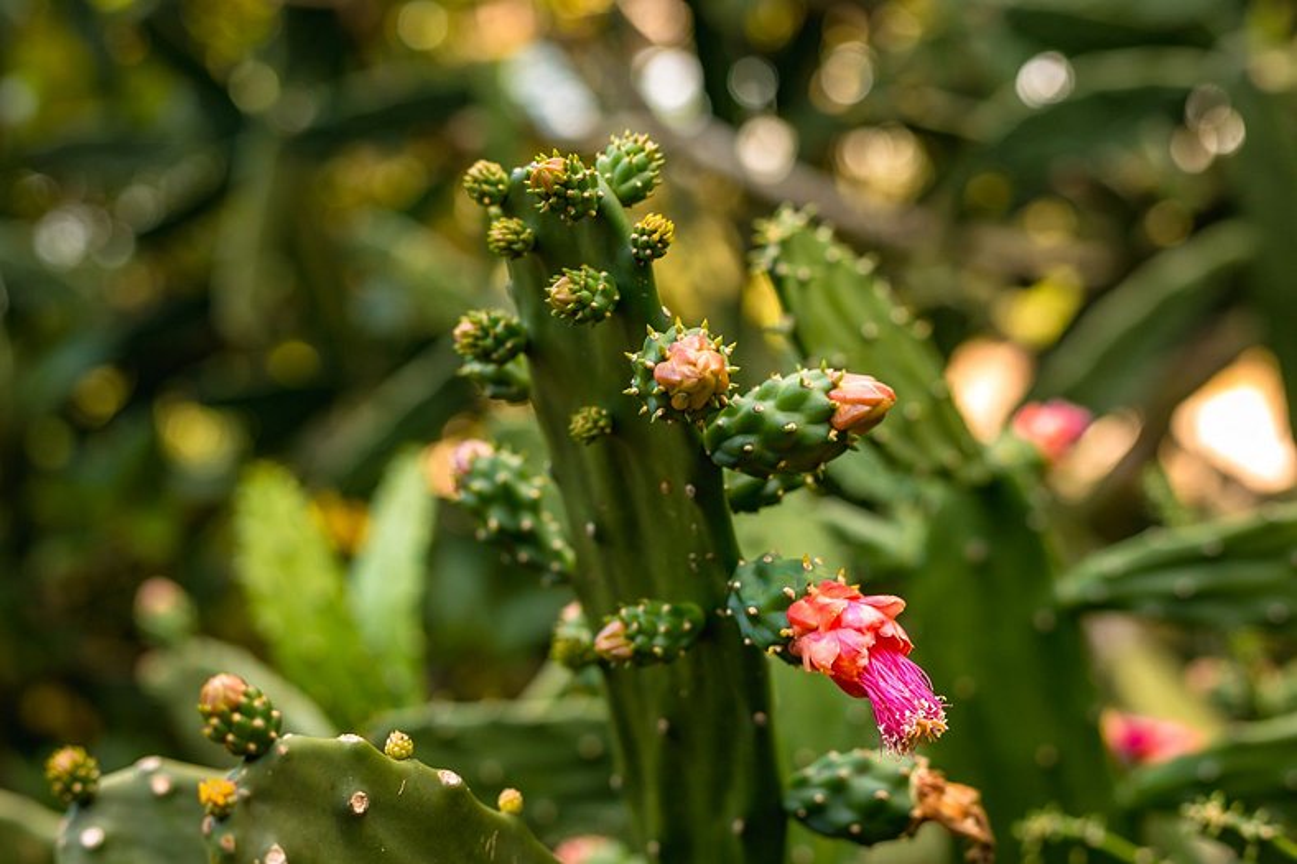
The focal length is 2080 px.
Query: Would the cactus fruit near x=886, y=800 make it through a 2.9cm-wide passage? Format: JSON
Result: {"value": true}
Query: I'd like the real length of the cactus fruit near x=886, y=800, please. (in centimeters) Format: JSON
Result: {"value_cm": 4.3}
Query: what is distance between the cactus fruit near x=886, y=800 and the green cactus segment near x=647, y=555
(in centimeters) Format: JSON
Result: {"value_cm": 7.3}
